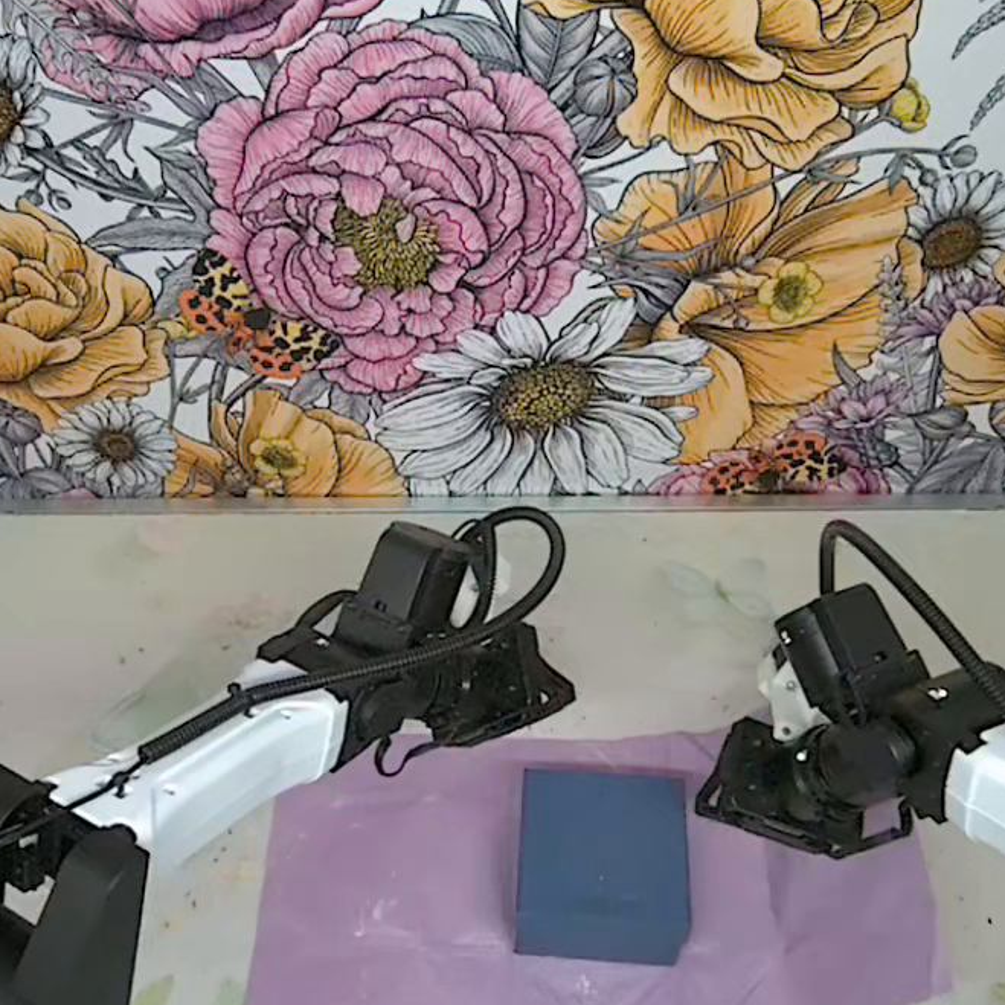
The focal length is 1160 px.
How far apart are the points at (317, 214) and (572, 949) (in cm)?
66.7
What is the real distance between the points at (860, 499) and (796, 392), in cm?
18.3
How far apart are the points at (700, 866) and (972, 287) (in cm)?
61.0
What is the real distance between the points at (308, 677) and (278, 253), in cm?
54.9
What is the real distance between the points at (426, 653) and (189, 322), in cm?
52.0
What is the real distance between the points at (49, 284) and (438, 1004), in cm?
73.6
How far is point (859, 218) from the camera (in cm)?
103.2
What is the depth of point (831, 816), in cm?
72.8
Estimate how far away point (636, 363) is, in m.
1.154
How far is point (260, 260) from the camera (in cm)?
106.6
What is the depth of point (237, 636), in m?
1.138
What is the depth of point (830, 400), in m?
1.195
